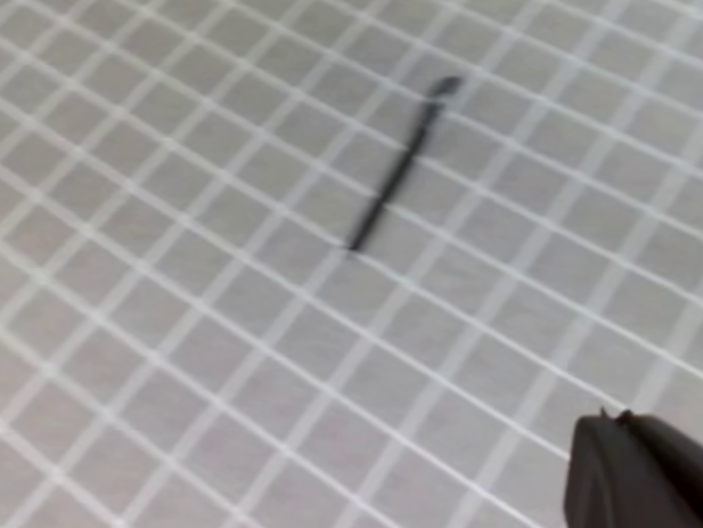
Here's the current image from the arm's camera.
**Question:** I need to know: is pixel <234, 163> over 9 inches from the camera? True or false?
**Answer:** true

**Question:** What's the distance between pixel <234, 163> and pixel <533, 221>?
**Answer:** 7.7 inches

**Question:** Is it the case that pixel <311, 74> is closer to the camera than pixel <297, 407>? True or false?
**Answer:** false

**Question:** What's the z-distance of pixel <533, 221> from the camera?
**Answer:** 16.9 inches

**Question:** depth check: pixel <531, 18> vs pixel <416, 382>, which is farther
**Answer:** pixel <531, 18>

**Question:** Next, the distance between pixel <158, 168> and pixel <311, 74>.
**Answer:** 4.9 inches

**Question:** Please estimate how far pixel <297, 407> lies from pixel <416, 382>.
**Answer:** 2.7 inches

